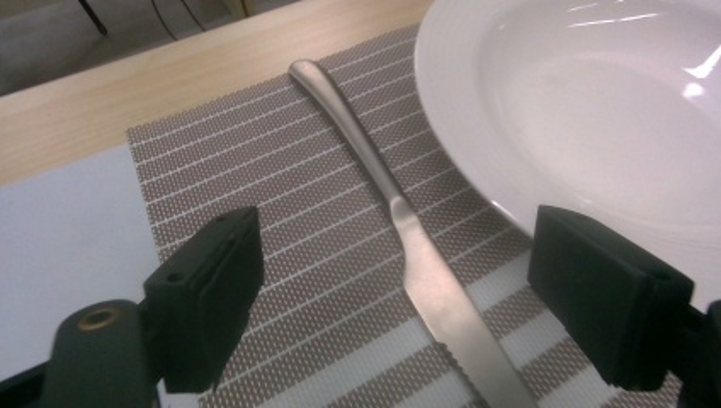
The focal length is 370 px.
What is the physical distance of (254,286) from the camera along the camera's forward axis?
8.9cm

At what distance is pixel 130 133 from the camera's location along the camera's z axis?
186 mm

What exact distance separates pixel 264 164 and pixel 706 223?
189mm

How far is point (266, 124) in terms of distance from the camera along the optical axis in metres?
0.188

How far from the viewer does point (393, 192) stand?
0.163 metres

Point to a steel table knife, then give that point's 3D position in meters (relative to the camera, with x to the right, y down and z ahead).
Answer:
[400,211], at (0.018, 0.004, 0.160)

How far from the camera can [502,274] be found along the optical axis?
14.7 centimetres

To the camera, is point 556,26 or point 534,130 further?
point 556,26

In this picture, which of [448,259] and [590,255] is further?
[448,259]

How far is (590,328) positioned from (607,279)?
0.46 inches

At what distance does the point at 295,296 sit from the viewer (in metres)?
0.143

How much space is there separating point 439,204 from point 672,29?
0.541 feet

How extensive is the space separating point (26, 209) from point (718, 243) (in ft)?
0.928

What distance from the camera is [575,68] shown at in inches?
7.71

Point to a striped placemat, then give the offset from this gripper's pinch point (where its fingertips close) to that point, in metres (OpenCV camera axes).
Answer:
[255, 153], offset (-0.061, -0.031, 0.067)

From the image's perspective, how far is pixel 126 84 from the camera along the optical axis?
0.701 feet

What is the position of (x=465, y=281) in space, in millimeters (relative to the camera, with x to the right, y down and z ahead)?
(42, 31, 146)

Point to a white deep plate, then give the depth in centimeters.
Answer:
(596, 109), 18.3 centimeters

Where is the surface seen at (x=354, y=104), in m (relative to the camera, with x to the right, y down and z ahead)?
(-0.002, -0.052, 0.194)

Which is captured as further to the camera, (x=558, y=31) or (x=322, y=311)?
(x=558, y=31)
